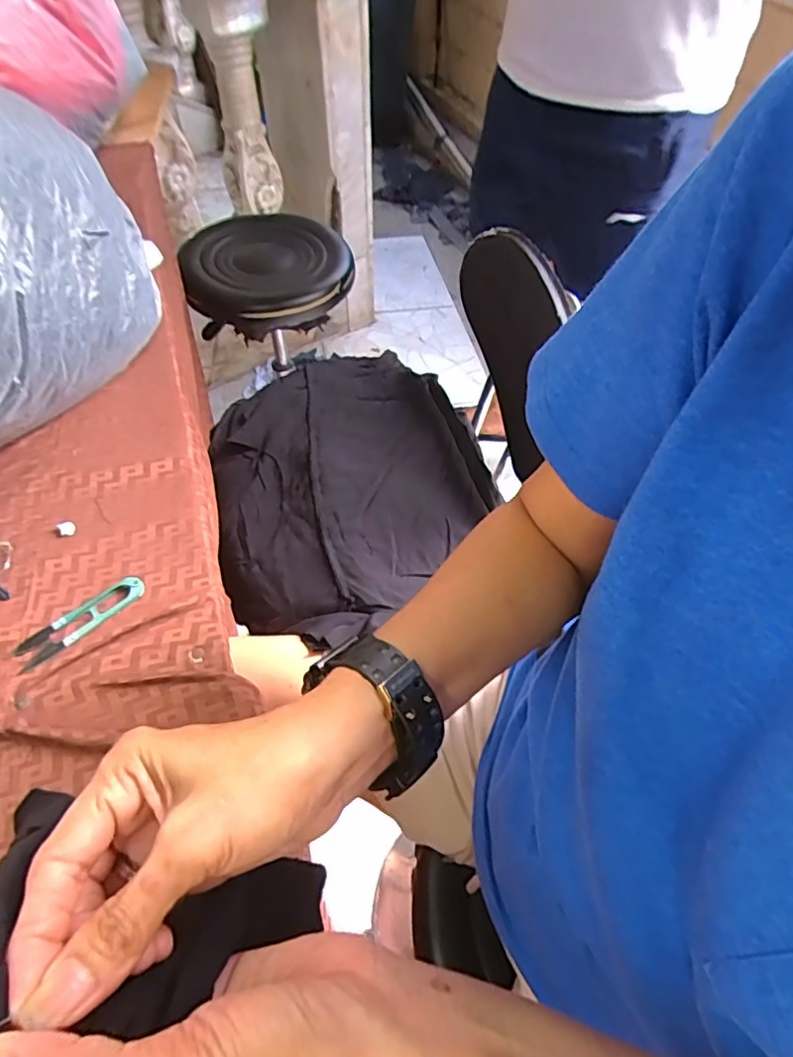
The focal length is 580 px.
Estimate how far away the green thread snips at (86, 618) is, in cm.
44.8
